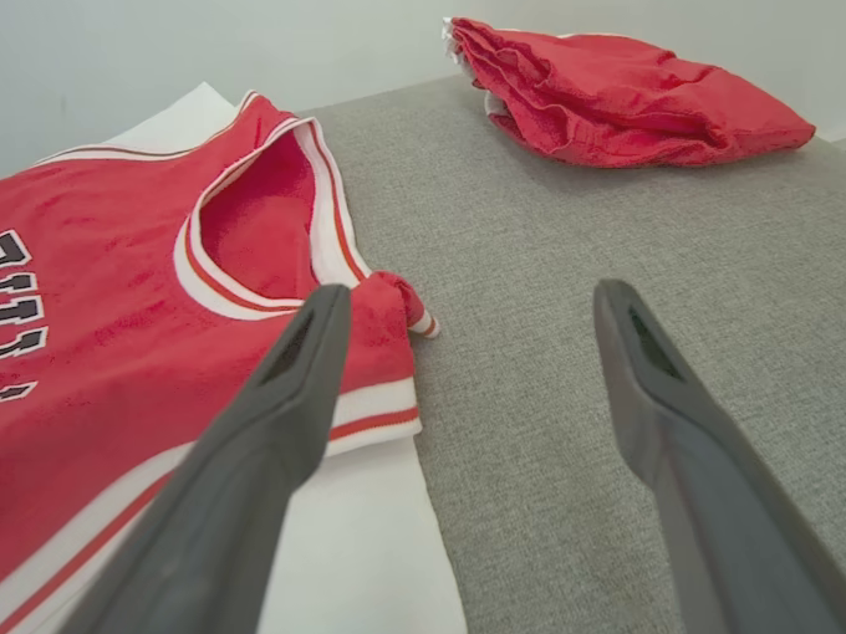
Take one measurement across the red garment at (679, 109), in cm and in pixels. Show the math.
Real span: about 17.7 cm
Edges: (479, 87), (810, 124)
Span in pixels = sqrt((810 - 479)^2 + (124 - 87)^2) = 333 px
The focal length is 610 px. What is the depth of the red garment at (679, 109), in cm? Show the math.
Distance = focal length * real span / span in pixels = 610 * 17.7 / 333 = 32.4 cm
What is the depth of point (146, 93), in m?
0.58
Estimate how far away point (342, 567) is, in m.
0.17
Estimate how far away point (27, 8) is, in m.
0.51
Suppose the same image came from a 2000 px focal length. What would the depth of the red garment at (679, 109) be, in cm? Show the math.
Distance = focal length * real span / span in pixels = 2000 * 17.7 / 333 = 106.3 cm
